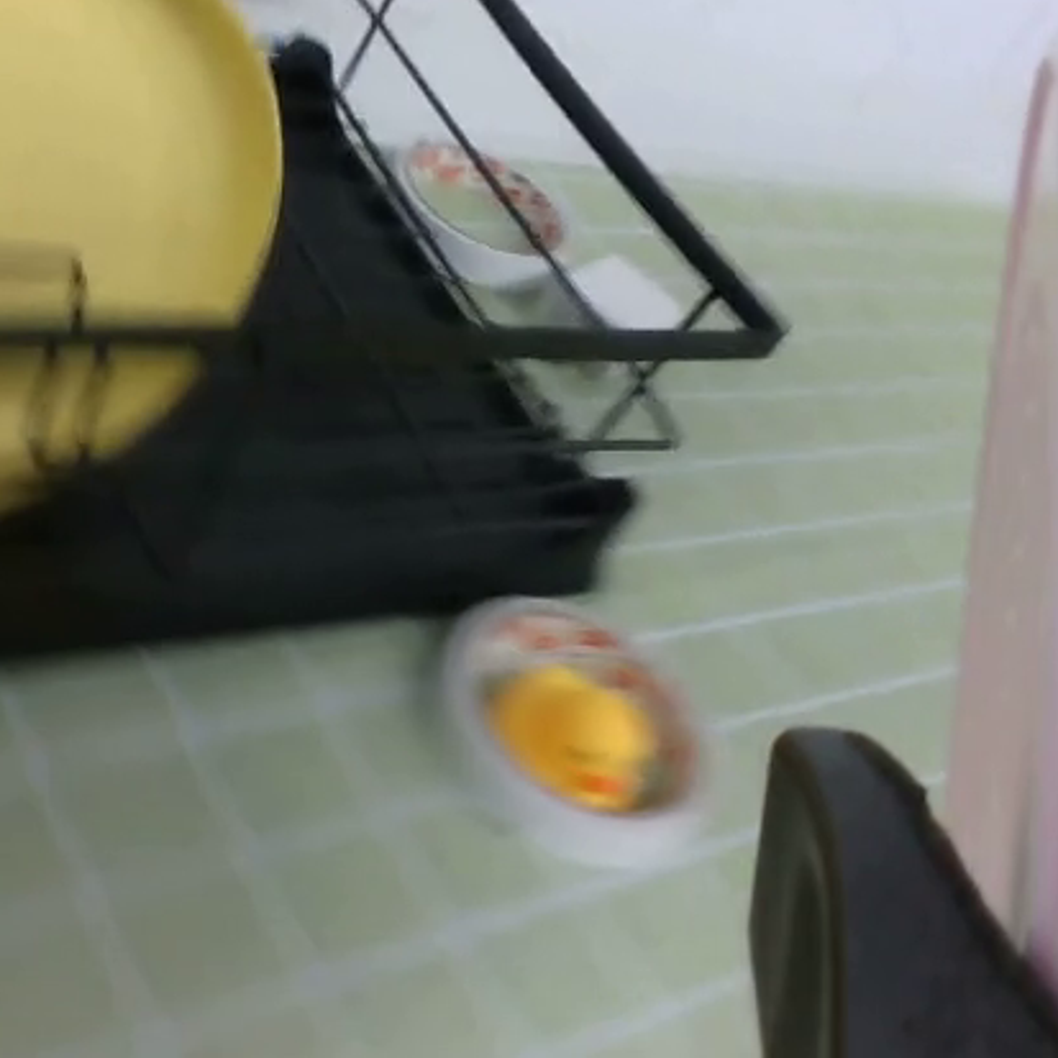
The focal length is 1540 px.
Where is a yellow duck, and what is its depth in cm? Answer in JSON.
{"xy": [580, 739], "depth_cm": 49.4}
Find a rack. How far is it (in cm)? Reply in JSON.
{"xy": [362, 457], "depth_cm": 56.3}
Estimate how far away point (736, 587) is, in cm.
65.1
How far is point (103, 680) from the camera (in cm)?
48.0
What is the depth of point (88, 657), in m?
0.484
